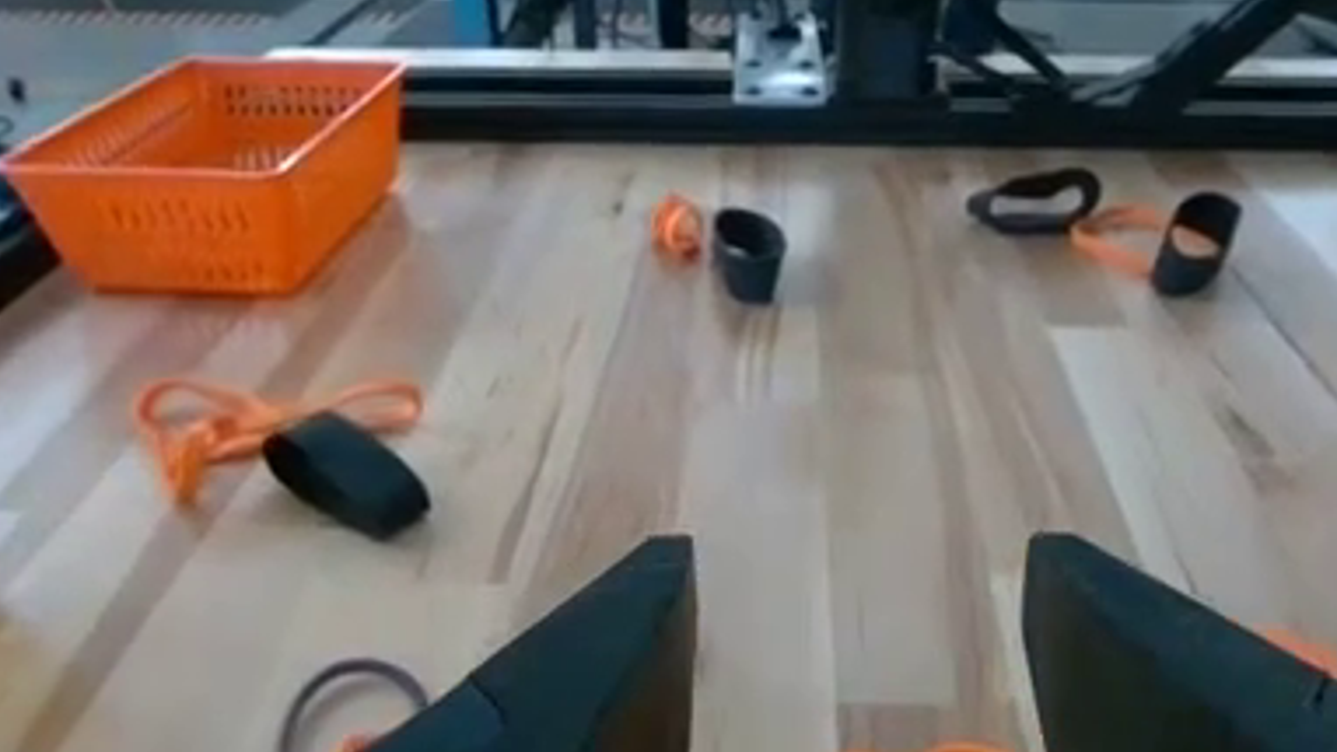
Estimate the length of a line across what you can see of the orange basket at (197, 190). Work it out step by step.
Real span ≈ 15.4 cm
Edge pixels: (5, 176), (393, 176)
Span in the image = 393 - 5 = 388 px
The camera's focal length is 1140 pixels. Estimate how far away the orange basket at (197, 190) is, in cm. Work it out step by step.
Distance from the camera = focal length · real span / span in the image = 1140 · 15.4 / 388 = 45.2 cm
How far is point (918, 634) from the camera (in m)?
0.291
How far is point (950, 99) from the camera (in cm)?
60.8
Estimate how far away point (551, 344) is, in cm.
42.2
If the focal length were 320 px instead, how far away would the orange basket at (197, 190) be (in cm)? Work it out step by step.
Distance from the camera = focal length · real span / span in the image = 320 · 15.4 / 388 = 12.7 cm
